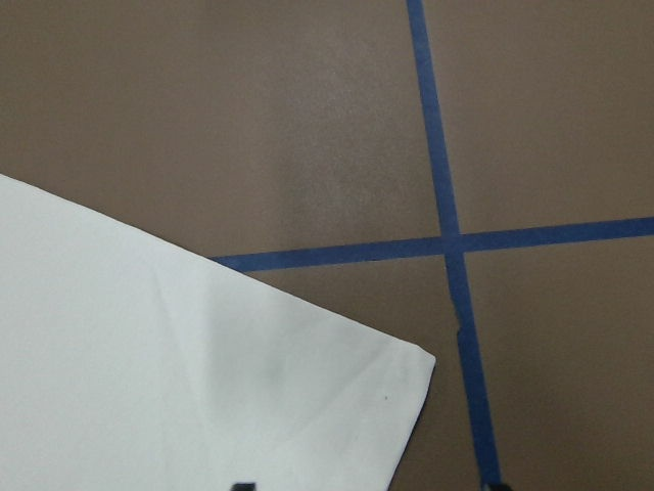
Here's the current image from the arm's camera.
> Quick one: depth of the spot at (555, 269)?
239 mm
> Quick one: depth of the spot at (37, 26)?
321 mm
> Quick one: depth of the spot at (134, 249)?
261 mm
> Quick one: depth of the spot at (41, 85)?
304 mm
> Quick one: depth of the spot at (554, 115)?
266 mm
> Quick one: depth of the spot at (403, 115)?
274 mm
